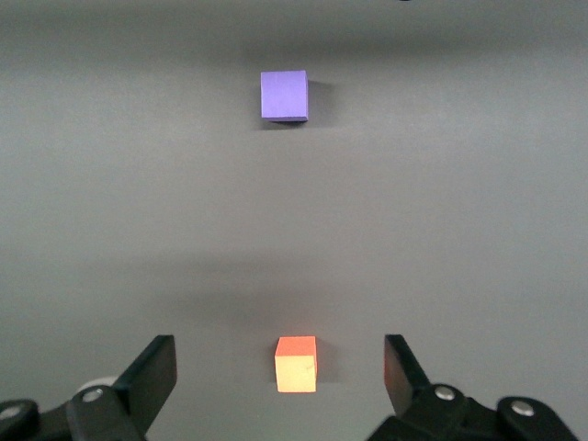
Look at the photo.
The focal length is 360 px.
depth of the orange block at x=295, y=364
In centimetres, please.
Looks like 54.5cm.
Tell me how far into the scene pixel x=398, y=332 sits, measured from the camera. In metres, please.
Its depth is about 0.585m.
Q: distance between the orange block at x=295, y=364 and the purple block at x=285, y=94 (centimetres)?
They're about 39.8cm apart.
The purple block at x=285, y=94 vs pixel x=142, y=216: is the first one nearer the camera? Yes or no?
Yes.
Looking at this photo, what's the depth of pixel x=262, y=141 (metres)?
0.553m, roughly.
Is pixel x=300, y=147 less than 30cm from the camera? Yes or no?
No.
